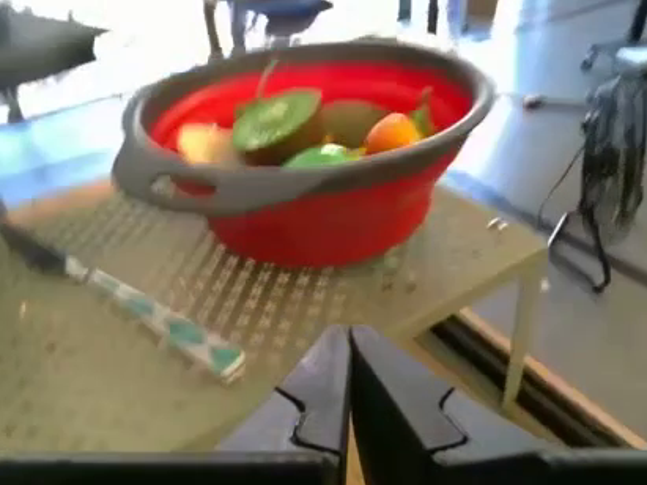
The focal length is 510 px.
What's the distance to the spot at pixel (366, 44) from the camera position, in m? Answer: 0.351m.
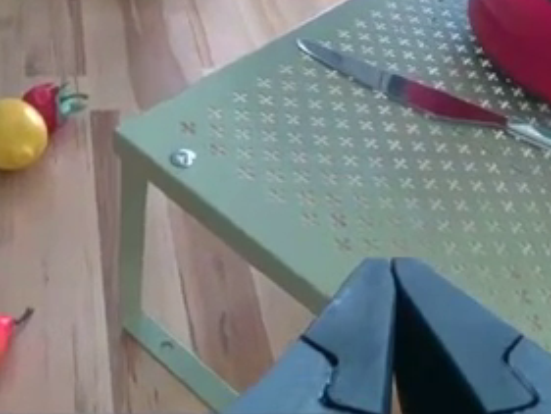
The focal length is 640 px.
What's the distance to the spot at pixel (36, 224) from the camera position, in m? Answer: 0.406m.
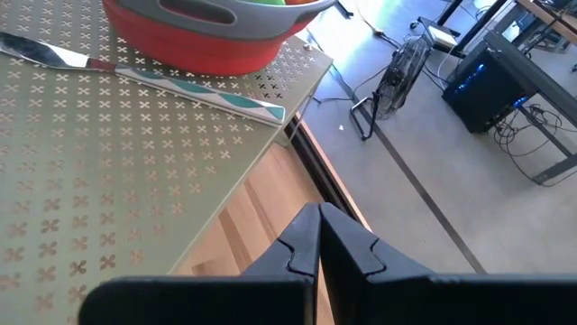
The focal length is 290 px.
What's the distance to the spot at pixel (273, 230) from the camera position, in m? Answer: 0.342m.
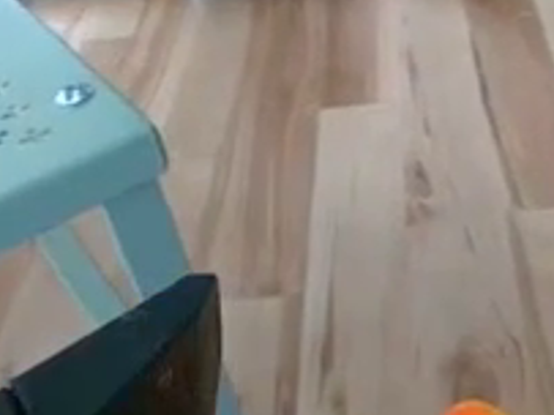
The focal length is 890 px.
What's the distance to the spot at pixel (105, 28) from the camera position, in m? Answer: 0.615m.
